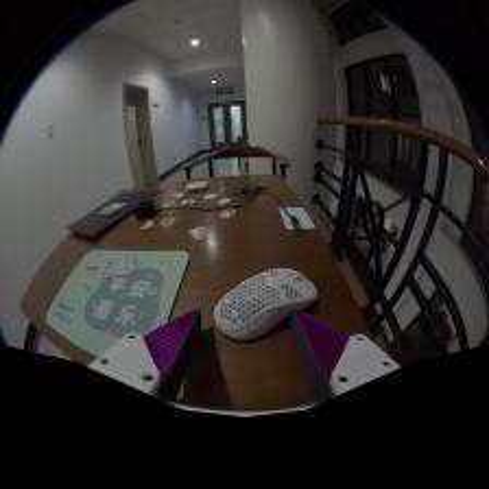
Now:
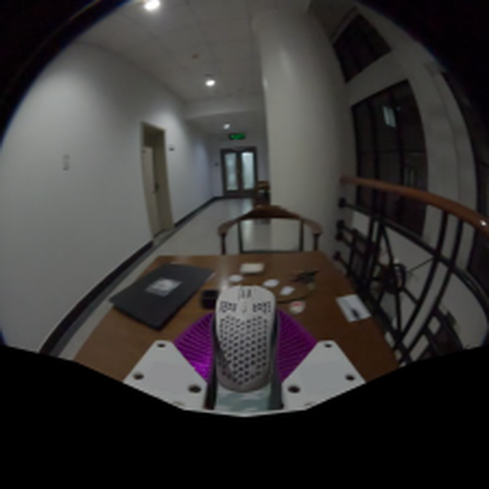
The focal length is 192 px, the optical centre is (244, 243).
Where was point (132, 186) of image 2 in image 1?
[114, 143]
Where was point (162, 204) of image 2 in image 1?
[146, 158]
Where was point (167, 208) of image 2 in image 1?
[150, 161]
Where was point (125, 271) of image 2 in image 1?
hidden
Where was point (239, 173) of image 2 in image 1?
[226, 126]
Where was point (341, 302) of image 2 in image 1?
[283, 211]
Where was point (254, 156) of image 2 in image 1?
[242, 109]
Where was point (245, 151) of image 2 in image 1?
[233, 105]
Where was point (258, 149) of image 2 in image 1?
[247, 103]
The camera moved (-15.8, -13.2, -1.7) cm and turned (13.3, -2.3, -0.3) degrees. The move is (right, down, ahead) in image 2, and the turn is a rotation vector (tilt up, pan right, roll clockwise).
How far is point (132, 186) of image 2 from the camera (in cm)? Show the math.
Match in image 1: (114, 143)
Lens distortion: too large to triangulate
Depth: about 230.8 cm
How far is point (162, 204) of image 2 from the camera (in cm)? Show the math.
Match in image 1: (146, 158)
Lens distortion: too large to triangulate
Depth: about 354.8 cm
